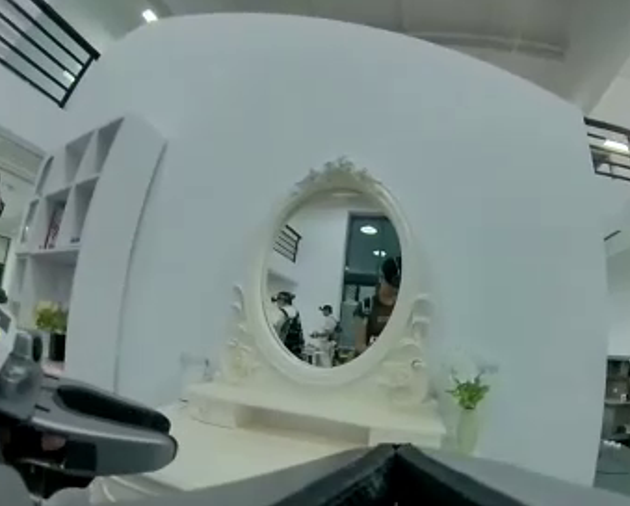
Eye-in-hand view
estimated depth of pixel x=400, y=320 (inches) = 28.4
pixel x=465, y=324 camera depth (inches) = 26.5
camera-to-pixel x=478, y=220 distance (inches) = 29.7
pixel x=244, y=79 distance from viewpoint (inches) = 53.0
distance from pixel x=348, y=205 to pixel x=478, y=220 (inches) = 16.5
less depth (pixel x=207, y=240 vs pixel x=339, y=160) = pixel x=339, y=160
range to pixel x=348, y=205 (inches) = 36.9
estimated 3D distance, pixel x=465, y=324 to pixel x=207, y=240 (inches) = 37.8
